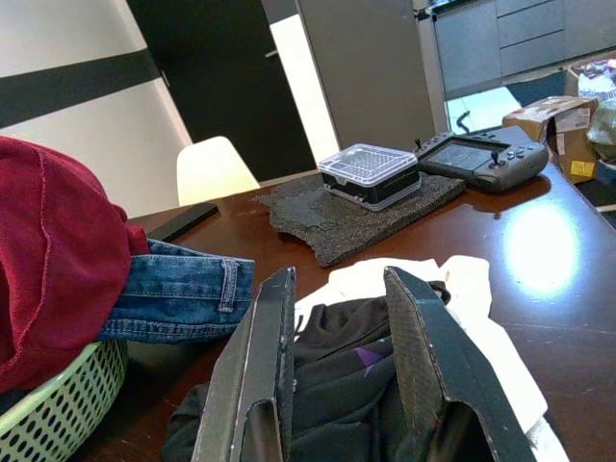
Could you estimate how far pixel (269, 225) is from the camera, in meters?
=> 0.675
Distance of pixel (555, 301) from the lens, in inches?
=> 12.9
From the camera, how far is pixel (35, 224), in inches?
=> 11.6
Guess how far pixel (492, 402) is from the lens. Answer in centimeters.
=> 6.4
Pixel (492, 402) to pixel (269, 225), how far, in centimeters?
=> 61.9
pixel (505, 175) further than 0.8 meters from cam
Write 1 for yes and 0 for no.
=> 0
